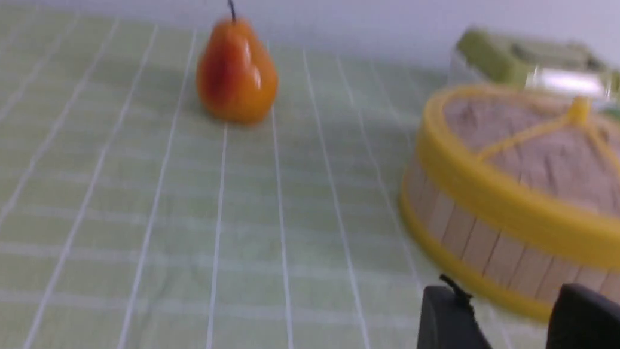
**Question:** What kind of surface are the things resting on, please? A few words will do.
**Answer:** A pale green tiled surface

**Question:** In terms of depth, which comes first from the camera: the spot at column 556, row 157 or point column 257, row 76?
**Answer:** spot at column 556, row 157

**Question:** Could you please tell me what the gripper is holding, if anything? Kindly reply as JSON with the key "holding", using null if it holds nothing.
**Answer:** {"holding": null}

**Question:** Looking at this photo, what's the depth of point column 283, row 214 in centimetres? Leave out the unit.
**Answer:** 43.4

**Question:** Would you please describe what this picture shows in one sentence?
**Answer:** A reddish-orange pear and a round, slatted container with yellow rims sit on a pale green tiled surface, with a green object behind the container and dark gripper fingers at the bottom edge.

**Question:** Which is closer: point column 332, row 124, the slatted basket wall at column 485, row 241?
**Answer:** slatted basket wall at column 485, row 241

